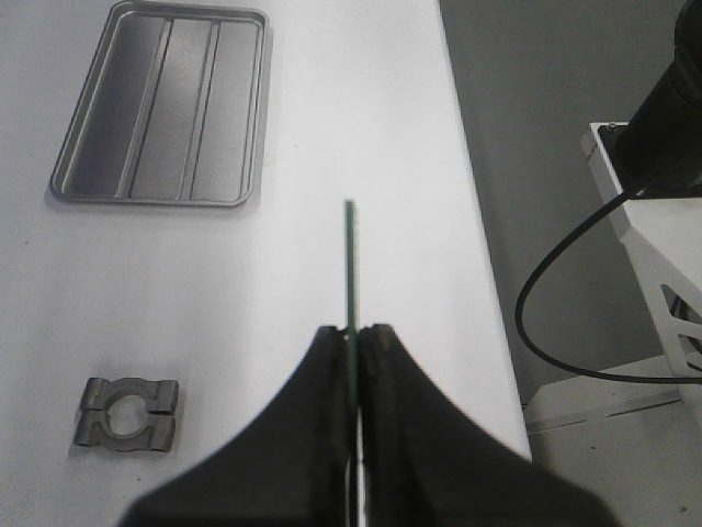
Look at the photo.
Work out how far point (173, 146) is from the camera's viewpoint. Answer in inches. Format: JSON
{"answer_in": 16.9}
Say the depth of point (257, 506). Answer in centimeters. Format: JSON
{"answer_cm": 5.4}
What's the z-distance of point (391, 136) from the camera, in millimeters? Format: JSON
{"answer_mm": 460}
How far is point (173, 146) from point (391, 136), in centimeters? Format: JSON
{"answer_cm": 17.8}
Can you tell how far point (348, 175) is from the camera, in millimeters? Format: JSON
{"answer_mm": 433}
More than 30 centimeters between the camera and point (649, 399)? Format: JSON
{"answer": true}
